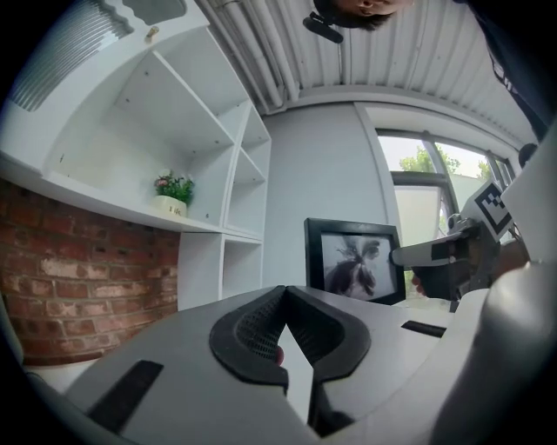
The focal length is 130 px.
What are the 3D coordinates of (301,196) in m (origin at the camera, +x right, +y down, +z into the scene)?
(0.153, -0.182, 0.974)

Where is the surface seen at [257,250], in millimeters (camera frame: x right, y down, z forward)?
(-114, 142, 612)

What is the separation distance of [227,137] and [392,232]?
1.696 feet

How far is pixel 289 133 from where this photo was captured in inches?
45.50

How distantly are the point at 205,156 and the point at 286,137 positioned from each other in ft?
3.124

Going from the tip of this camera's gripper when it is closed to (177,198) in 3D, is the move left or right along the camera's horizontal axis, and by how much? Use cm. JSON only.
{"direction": "left", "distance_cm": 33.7}

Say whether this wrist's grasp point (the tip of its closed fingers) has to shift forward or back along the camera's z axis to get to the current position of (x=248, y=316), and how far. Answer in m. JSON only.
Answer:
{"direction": "back", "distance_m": 0.050}

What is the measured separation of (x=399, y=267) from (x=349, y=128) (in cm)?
133.6

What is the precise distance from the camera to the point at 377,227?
15.1cm

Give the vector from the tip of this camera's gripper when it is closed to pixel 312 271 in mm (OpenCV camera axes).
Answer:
(22, -5, 10)

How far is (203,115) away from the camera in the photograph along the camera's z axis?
0.957 feet

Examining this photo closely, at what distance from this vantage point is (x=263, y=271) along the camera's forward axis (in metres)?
0.937

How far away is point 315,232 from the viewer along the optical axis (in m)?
0.132

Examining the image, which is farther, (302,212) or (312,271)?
(302,212)

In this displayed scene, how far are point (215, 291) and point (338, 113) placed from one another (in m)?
1.683

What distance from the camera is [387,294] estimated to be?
0.124 m

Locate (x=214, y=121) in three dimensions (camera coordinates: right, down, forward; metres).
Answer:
(-0.203, -0.305, 0.319)

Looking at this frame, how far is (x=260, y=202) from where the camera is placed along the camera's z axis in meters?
0.668

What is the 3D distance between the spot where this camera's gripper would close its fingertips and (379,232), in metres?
0.132

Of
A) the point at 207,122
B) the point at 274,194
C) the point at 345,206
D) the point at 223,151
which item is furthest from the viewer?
the point at 274,194

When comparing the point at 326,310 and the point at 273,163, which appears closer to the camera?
the point at 326,310

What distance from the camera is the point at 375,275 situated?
0.429 ft

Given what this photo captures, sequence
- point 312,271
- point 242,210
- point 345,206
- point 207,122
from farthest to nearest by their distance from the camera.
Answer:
point 345,206
point 242,210
point 207,122
point 312,271

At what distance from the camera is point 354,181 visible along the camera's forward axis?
879mm

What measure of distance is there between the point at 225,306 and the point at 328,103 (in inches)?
70.92

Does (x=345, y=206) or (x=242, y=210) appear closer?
(x=242, y=210)

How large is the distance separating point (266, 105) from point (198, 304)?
154.9 cm
